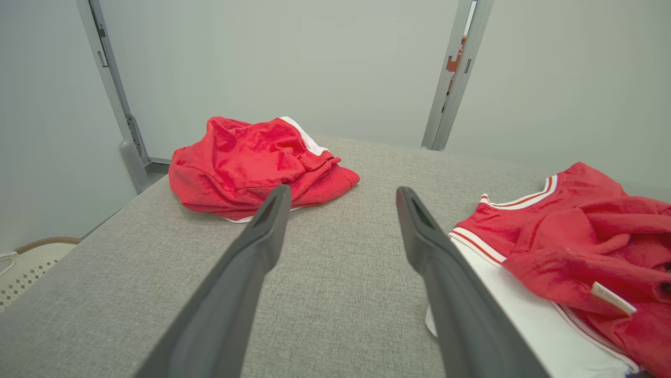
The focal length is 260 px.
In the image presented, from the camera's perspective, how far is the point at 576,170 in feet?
1.134

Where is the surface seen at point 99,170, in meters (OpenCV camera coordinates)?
(-0.555, -0.024, 0.584)

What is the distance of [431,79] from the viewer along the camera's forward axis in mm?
683

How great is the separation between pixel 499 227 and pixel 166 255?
13.08 inches

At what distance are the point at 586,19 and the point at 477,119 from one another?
0.319m

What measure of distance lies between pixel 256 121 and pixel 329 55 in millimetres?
300

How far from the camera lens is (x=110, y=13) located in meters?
0.681

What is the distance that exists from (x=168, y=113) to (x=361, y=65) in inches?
25.05

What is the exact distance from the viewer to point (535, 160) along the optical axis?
2.465 feet

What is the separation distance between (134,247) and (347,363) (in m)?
0.221

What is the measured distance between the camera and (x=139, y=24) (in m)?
0.690

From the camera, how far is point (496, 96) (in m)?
0.680

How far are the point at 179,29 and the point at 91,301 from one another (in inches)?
29.60

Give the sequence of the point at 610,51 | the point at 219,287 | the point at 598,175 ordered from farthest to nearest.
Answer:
the point at 610,51 > the point at 598,175 > the point at 219,287

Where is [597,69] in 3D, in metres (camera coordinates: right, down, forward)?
(0.667, -0.284, 0.609)

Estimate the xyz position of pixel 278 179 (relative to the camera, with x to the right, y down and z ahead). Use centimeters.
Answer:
(-5.4, -0.2, 24.8)

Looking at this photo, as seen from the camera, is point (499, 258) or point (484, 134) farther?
point (484, 134)

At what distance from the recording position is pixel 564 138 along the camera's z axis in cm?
70.9

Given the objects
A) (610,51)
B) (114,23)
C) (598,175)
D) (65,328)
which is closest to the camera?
(65,328)

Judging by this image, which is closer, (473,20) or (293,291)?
(293,291)

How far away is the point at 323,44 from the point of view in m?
0.671

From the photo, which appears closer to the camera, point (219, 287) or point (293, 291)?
point (219, 287)

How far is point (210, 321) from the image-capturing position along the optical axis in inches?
2.29
